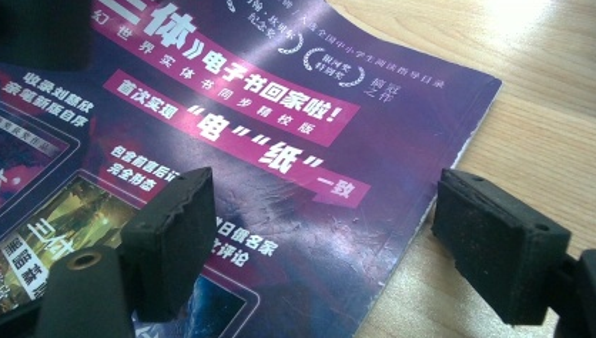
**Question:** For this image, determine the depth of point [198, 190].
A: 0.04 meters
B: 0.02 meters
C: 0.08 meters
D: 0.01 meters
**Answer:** C

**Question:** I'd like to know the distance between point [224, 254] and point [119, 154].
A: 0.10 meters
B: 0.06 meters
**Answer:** B

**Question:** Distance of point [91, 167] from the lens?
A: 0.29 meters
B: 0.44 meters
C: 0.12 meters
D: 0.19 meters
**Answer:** C

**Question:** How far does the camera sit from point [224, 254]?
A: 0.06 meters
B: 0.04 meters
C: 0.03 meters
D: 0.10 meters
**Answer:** D

